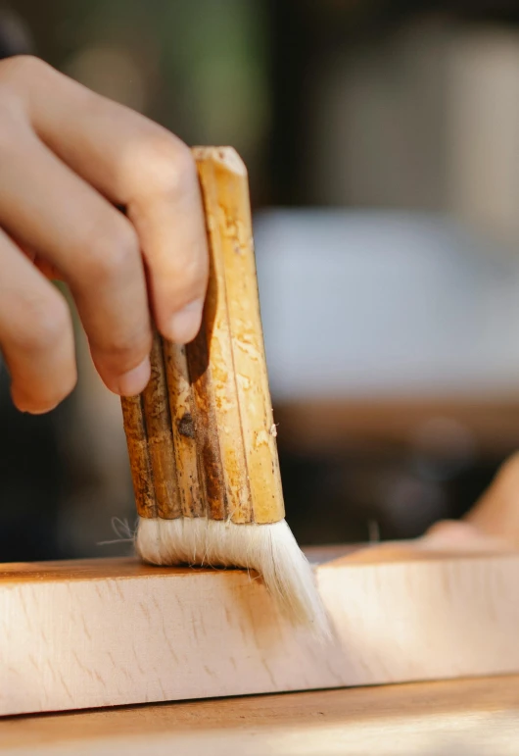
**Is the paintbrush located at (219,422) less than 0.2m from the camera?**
No

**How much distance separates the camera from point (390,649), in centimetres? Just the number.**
35.3

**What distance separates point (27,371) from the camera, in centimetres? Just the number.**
29.8

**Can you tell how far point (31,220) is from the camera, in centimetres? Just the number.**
28.9

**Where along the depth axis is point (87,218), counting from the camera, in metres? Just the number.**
0.290

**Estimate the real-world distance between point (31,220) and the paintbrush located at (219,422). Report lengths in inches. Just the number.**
2.8

